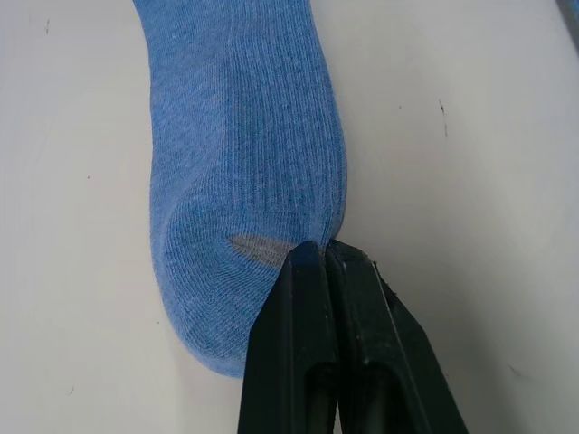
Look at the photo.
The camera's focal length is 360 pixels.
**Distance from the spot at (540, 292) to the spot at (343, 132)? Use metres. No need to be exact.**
About 0.07 m.

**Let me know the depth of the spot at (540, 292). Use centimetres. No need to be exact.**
About 8 cm.

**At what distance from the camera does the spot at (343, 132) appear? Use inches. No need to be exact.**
About 4 in.

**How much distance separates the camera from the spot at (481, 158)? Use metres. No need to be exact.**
About 0.10 m.

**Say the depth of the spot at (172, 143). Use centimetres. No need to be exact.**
About 13 cm.

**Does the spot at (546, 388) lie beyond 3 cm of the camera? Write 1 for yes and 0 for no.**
1

